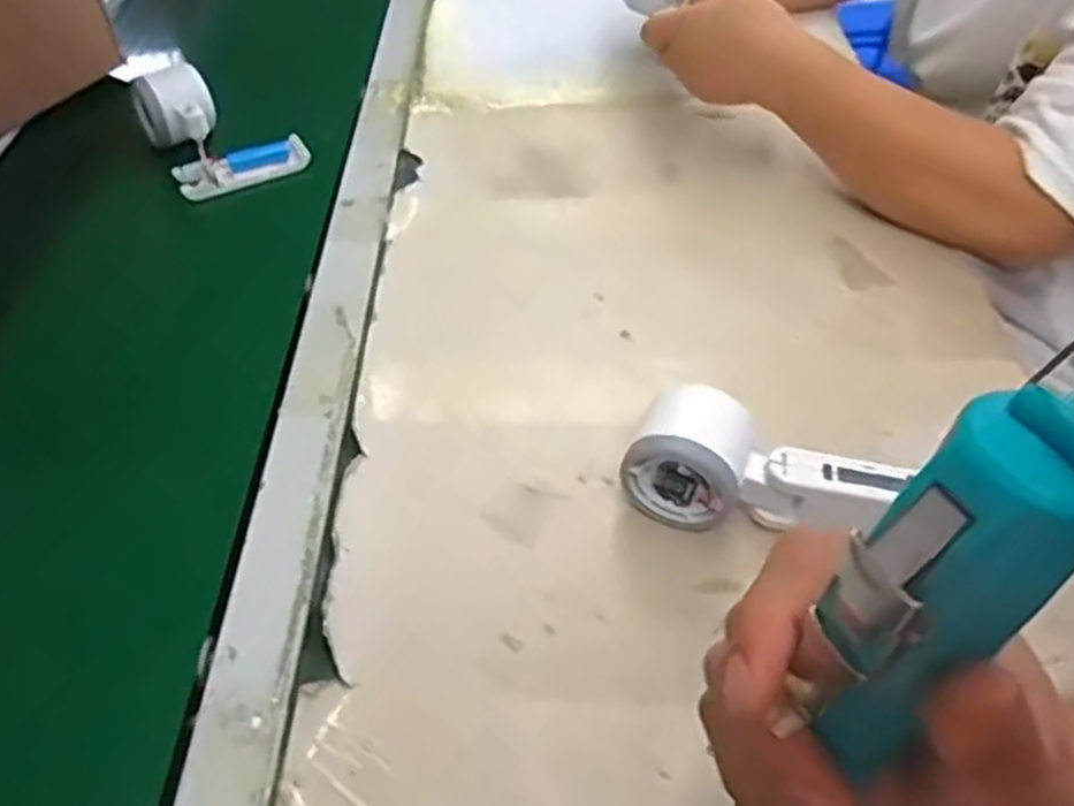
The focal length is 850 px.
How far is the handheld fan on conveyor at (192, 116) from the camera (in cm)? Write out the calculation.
Endpoints: (177, 59), (255, 186)
Physical span ≈ 12.1 cm
Apparent span = sqrt((255 - 177)^2 + (186 - 59)^2) = 149 px
Depth = focal length * physical span / apparent span = 850 * 12.1 / 149 = 69.0 cm
